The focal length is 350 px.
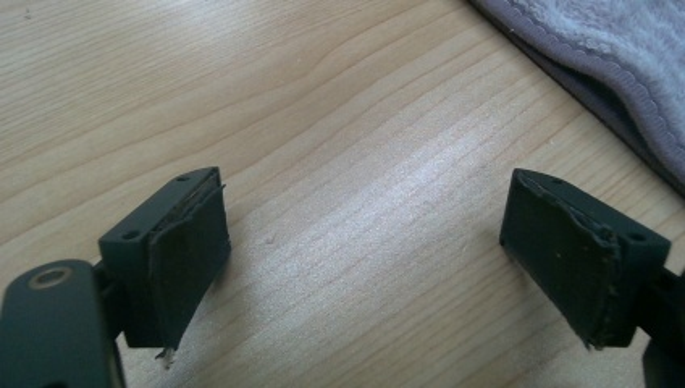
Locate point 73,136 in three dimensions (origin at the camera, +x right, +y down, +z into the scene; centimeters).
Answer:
(-9.0, -1.9, 11.7)

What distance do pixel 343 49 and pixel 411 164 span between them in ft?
0.183

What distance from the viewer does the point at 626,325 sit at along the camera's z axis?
0.066 meters

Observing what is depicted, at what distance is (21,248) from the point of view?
0.100 meters

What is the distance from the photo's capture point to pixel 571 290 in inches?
2.88

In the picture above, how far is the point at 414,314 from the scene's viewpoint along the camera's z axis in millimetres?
95

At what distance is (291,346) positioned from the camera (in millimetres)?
91

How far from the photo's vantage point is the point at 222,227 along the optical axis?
0.281 ft

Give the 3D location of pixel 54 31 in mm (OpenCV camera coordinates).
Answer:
(-114, -64, 137)

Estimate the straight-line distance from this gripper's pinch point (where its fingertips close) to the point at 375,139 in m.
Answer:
0.022

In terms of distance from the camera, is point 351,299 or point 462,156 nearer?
point 351,299

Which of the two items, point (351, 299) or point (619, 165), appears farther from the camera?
point (619, 165)

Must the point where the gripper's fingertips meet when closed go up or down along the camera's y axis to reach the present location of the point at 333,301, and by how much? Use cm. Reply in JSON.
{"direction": "down", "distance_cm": 2.7}

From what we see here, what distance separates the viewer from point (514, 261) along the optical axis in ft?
0.335

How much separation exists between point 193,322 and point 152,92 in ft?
0.270

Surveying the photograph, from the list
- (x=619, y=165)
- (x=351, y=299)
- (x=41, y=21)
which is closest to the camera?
(x=351, y=299)

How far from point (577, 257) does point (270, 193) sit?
8.1 centimetres

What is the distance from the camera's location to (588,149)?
11.9cm

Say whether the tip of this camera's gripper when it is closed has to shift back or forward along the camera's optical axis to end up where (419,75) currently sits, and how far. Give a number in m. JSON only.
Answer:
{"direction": "forward", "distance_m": 0.020}

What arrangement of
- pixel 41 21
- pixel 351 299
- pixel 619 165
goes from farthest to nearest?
pixel 41 21 > pixel 619 165 > pixel 351 299

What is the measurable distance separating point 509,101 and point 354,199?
7.0 centimetres

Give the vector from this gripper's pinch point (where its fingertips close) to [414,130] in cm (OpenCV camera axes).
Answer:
(1.5, -2.4, 0.9)

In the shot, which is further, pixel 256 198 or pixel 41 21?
pixel 41 21

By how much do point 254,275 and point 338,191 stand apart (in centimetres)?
3.5

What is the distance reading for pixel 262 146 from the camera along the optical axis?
0.117 meters

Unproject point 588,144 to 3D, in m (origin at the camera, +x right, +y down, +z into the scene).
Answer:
(0.085, -0.017, 0.120)

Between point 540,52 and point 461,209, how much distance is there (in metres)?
0.076
